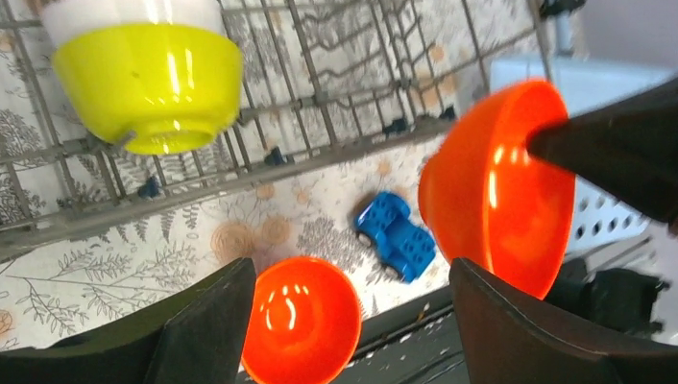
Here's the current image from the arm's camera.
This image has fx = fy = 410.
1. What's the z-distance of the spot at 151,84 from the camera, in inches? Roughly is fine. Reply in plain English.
The spot at 151,84 is at a depth of 9 in.
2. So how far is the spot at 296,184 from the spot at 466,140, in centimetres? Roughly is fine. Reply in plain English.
The distance separating the spot at 296,184 and the spot at 466,140 is roughly 26 cm.
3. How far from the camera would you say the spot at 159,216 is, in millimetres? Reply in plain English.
From where the picture was taken, the spot at 159,216 is about 354 mm away.
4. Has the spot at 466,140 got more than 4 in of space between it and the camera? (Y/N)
Y.
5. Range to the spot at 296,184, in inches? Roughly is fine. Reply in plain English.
From where the picture was taken, the spot at 296,184 is about 16 in away.
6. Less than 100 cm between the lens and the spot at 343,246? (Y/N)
Y.
